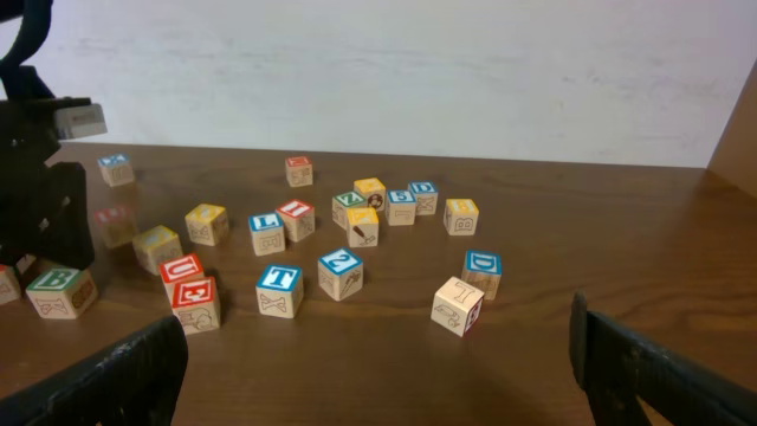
Since the ball block at x=62, y=291 won't move, the yellow-faced cube at x=206, y=218 must go to the left in the image to meet it.
The way the yellow-faced cube at x=206, y=218 must go, vertically in the frame, to land at the ball block at x=62, y=291 is down.
